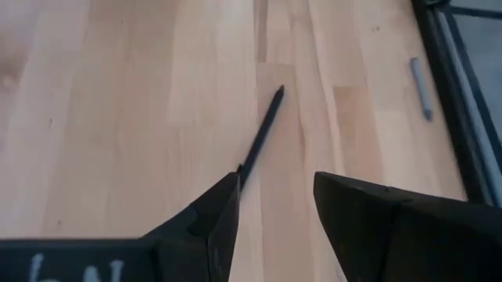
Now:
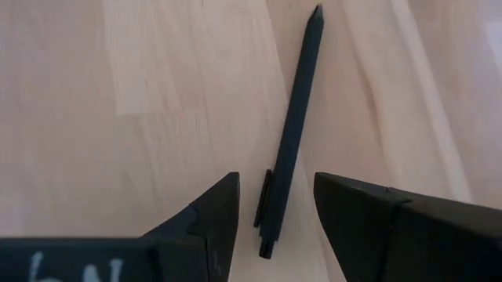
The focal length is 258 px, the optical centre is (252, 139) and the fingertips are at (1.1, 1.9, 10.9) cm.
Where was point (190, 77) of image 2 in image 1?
[209, 110]
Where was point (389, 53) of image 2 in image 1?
[318, 118]
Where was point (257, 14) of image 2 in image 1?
[250, 84]
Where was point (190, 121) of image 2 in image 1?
[204, 135]
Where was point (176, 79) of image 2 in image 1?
[202, 110]
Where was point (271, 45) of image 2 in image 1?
[254, 103]
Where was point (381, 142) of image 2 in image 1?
[304, 167]
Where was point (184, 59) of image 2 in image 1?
[208, 99]
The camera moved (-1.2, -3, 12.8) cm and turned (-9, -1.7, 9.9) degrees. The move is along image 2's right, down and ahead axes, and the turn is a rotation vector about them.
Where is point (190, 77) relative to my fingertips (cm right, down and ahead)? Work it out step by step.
Match in image 1: (209, 110)
Lens distortion: small
With the camera's turn undone = (209, 110) rotated by (9, 1.7, -9.9) degrees = (208, 76)
Parallax in x = 208 − 190 = 18 px
Pixels from centre = 208 − 252 = -44 px
Depth = (focal length × move right − pixels from centre × move ahead) ÷ parallax = (258 × (-1.2) − (-44) × 12.8) ÷ 18 = (-309.6 − (-563.2)) ÷ 18 = 253.6 ÷ 18 = 14.1 cm
Right of the camera = (x − centre x) × depth ÷ focal length = (190 − 252) × 14.1 ÷ 258 = -3.4 cm
Down from the camera = (y − centre y) × depth ÷ focal length = (77 − 139) × 14.1 ÷ 258 = -3.4 cm
Offset = (right, down, depth) − fingertips = (-3.4, -3.4, 14.1) − (1.1, 1.9, 10.9) = (-4.5, -5.3, 3.2) cm
Between the fingers? no
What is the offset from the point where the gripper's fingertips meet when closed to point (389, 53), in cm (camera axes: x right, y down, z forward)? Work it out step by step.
Match in image 1: (318, 118)
Lens distortion: small
With the camera's turn undone = (318, 118) rotated by (9, 1.7, -9.9) degrees = (320, 64)
Parallax in x = 320 − 389 = -69 px
Pixels from centre = 320 − 252 = 68 px
Depth = (focal length × move right − pixels from centre × move ahead) ÷ parallax = (258 × (-1.2) − 68 × 12.8) ÷ (-69) = (-309.6 − 870.4) ÷ (-69) = -1180 ÷ (-69) = 17.1 cm
Right of the camera ≈ 9.2 cm
Down from the camera ≈ -5.8 cm
Offset = (right, down, depth) − fingertips = (9.2, -5.8, 17.1) − (1.1, 1.9, 10.9) = (8.1, -7.7, 6.2) cm
Between the fingers? no
